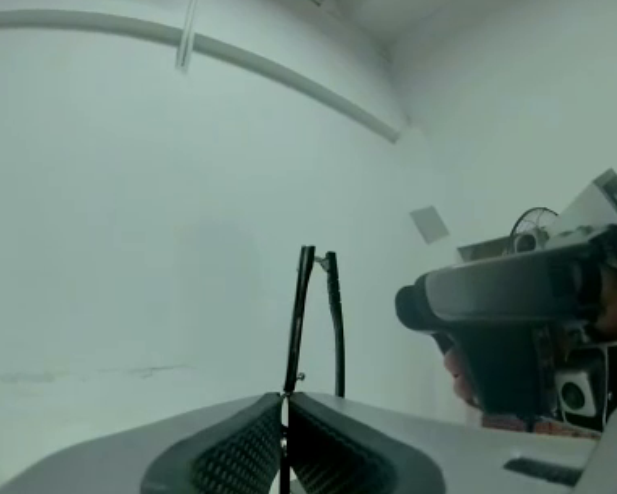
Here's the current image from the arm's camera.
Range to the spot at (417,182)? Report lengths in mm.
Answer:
Around 1409 mm
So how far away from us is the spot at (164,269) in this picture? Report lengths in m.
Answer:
Around 0.540 m
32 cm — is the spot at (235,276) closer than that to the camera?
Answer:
No
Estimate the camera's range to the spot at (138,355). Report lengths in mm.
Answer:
Around 449 mm
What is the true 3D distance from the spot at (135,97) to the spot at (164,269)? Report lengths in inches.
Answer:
Around 21.3 in
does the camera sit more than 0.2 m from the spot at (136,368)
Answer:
Yes
